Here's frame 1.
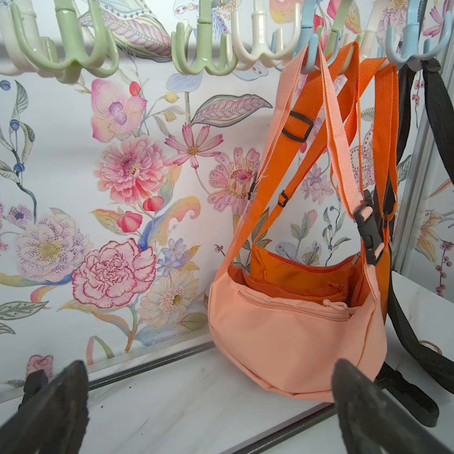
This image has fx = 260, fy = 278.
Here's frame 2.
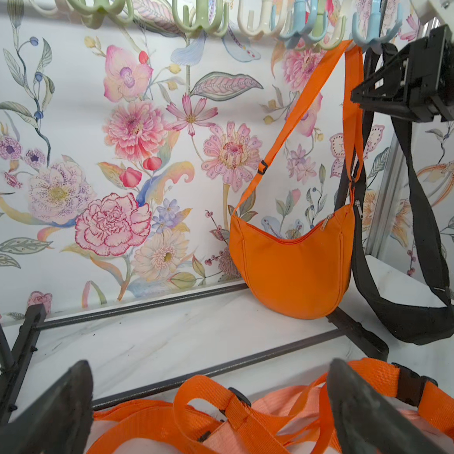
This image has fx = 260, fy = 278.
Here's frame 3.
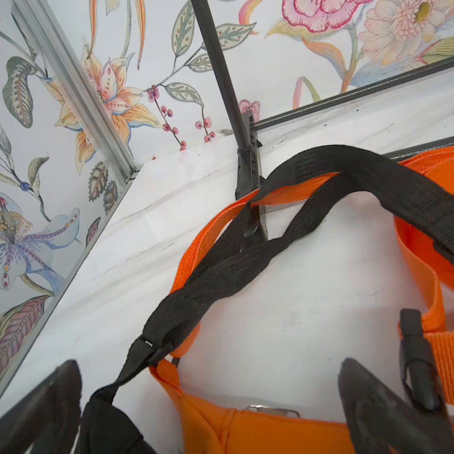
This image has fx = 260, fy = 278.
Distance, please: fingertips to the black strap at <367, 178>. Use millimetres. Approximately 169 millimetres
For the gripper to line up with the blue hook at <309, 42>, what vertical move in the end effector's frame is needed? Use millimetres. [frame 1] 128 millimetres up
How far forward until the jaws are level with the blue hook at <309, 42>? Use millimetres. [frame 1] Approximately 279 millimetres
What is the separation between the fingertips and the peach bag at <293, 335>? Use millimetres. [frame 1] Approximately 346 millimetres
